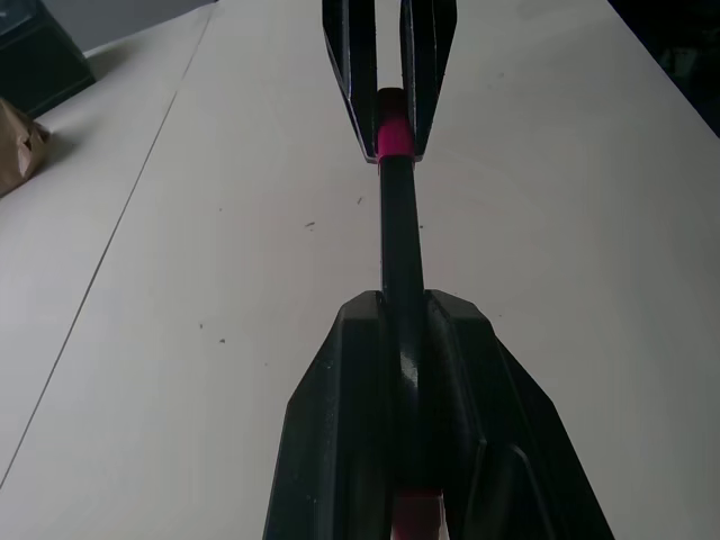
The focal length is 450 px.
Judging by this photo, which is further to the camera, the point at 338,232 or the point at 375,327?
the point at 338,232

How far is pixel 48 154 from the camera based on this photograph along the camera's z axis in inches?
16.87

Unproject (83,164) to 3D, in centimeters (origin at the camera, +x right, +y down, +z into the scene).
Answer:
(-24.8, -9.6, 39.2)

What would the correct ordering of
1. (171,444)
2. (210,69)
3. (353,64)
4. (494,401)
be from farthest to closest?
(210,69)
(171,444)
(353,64)
(494,401)

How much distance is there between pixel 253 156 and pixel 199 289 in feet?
0.363

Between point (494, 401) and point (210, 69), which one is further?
point (210, 69)

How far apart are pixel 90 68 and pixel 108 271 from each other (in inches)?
15.24

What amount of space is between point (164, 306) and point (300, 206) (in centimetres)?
9.5

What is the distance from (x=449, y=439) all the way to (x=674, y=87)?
0.858ft

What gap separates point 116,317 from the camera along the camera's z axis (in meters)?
0.255

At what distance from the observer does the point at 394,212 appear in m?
0.106

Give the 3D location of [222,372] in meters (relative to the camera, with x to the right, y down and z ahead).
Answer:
(-0.065, 0.047, 0.206)

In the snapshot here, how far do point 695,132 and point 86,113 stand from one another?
1.737 ft

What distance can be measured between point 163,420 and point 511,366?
182 millimetres

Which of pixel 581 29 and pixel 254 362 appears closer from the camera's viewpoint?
pixel 254 362

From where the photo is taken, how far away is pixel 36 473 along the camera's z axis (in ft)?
0.678

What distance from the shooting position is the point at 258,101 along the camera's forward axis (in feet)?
1.171

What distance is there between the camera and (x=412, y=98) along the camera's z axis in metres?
0.120

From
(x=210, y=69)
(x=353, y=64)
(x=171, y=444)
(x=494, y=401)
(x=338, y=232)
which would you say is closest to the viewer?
(x=494, y=401)

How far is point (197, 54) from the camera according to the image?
1.533 feet

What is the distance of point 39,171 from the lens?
1.352ft

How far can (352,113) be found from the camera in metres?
0.121

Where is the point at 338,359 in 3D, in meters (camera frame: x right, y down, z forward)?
(-0.004, 0.013, 0.068)
